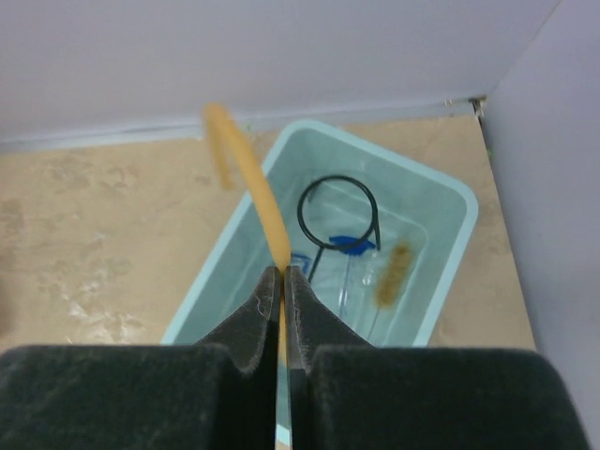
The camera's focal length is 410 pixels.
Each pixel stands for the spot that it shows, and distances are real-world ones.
need distance the spot at (503, 164) to the spot at (257, 238)
Tell me briefly.

It's about 36.9 cm.

Which is the far one, the spot at (521, 220) or the spot at (257, 238)? Tell me briefly.

It's the spot at (521, 220).

What distance is there between the spot at (241, 125) and the spot at (265, 322)? Tell me briefly.

roughly 54.1 cm

Determine whether the spot at (241, 125) is located at a distance greater than 40 cm from the camera. True or false?

true

What distance separates the spot at (520, 141) from the camera? Tell me briefly.

53.9 cm.

Estimate depth: the spot at (503, 164). Tell me briefly.

Its depth is about 58.2 cm.

Along the viewing direction, how far away is the spot at (265, 322)? Tell me briefly.

I'd say 9.1 cm.

What's the distance to the spot at (199, 75) from the camera position? Tell me briefly.

Approximately 50.7 cm.

